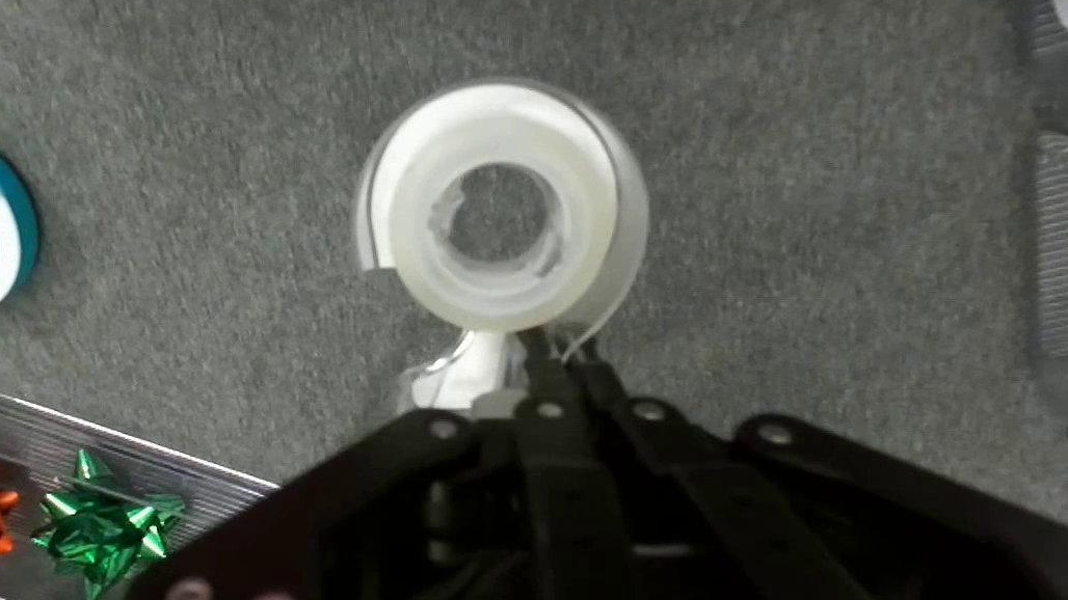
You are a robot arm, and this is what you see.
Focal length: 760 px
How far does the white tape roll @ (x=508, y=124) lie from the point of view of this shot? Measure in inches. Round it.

6 in

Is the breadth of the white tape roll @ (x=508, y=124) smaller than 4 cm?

No

